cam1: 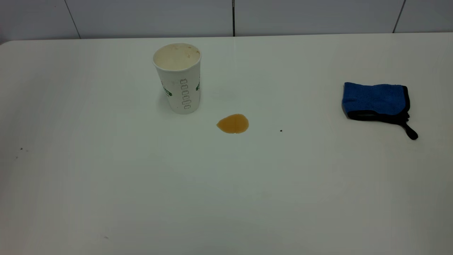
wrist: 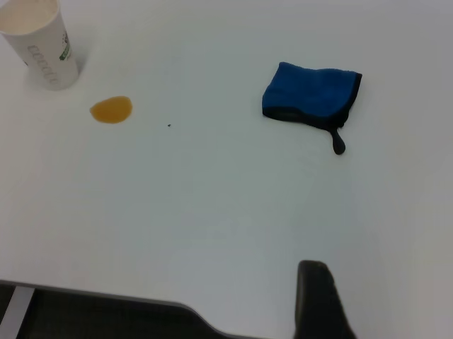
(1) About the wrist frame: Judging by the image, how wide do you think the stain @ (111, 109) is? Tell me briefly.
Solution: 5.7 centimetres wide.
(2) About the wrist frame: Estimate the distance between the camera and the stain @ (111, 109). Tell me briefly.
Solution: 62.5 centimetres or so.
